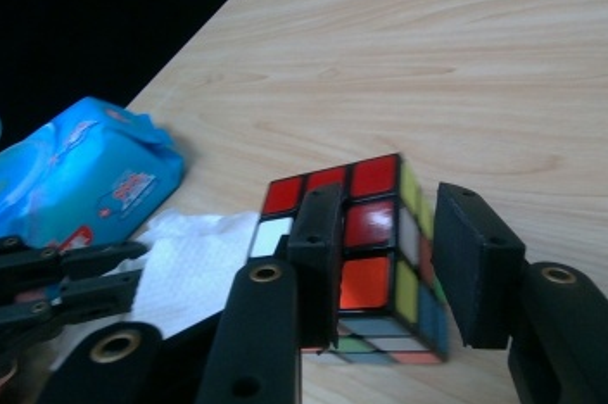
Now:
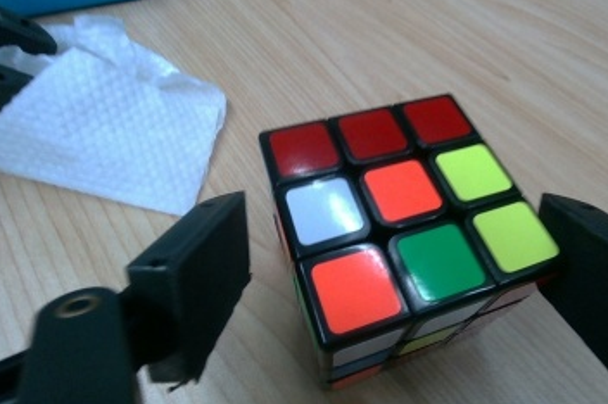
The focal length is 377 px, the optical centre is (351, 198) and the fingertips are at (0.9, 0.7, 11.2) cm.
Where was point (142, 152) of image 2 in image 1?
[223, 280]
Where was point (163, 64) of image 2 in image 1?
[211, 219]
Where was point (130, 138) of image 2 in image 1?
[212, 275]
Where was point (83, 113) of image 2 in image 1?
[178, 275]
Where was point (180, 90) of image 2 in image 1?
[231, 228]
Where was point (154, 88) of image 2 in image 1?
[213, 236]
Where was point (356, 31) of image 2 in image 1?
[325, 111]
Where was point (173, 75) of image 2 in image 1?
[220, 220]
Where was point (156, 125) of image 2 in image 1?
[224, 258]
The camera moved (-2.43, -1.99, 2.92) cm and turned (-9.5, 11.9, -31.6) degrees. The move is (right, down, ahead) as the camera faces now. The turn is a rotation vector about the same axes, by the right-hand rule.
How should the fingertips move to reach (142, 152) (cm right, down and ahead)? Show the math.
Match in image 1: (223, 280)
Lens distortion: small
With the camera's turn undone = (223, 280) rotated by (9.5, -11.9, 31.6) degrees = (123, 115)
Parallax in y = 115 − 152 = -37 px
Pixels from centre = 115 − 198 = -83 px
Depth = (focal length × move down − pixels from centre × move ahead) ÷ parallax = (377 × (-1.99) − (-83) × 2.92) ÷ (-37) = (-750.23 − (-242.36)) ÷ (-37) = -507.87 ÷ (-37) = 13.7 cm
Right of the camera = (x − centre x) × depth ÷ focal length = (142 − 351) × 13.7 ÷ 377 = -7.6 cm
Down from the camera = (y − centre y) × depth ÷ focal length = (152 − 198) × 13.7 ÷ 377 = -1.7 cm
Offset = (right, down, depth) − fingertips = (-7.6, -1.7, 13.7) − (0.9, 0.7, 11.2) = (-8.5, -2.4, 2.5) cm
Would the fingertips close on that exact spot? no
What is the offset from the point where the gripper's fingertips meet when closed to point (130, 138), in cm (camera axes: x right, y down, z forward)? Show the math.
Match in image 1: (212, 275)
Lens distortion: small
With the camera's turn undone = (212, 275) rotated by (9.5, -11.9, 31.6) degrees = (113, 104)
Parallax in y = 104 − 138 = -34 px
Pixels from centre = 104 − 198 = -94 px
Depth = (focal length × move down − pixels from centre × move ahead) ÷ parallax = (377 × (-1.99) − (-94) × 2.92) ÷ (-34) = (-750.23 − (-274.48)) ÷ (-34) = -475.75 ÷ (-34) = 14.0 cm
Right of the camera = (x − centre x) × depth ÷ focal length = (130 − 351) × 14.0 ÷ 377 = -8.2 cm
Down from the camera = (y − centre y) × depth ÷ focal length = (138 − 198) × 14.0 ÷ 377 = -2.2 cm
Offset = (right, down, depth) − fingertips = (-8.2, -2.2, 14.0) − (0.9, 0.7, 11.2) = (-9.1, -2.9, 2.8) cm
Would the fingertips close on that exact spot? no
